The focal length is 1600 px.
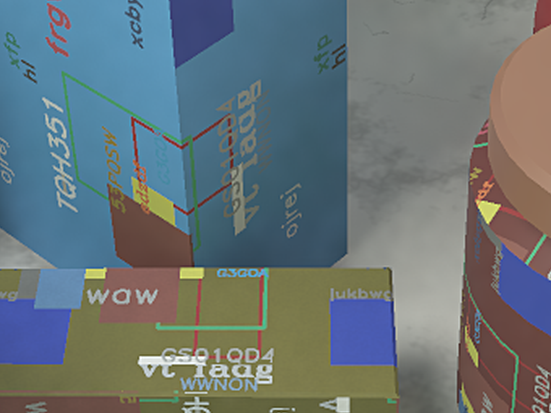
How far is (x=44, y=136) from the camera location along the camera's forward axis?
403 millimetres

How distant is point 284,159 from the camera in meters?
0.394

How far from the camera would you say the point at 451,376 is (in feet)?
1.335

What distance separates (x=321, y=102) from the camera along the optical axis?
0.396 metres

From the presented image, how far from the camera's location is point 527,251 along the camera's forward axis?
0.328 m

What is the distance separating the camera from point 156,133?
1.196 ft
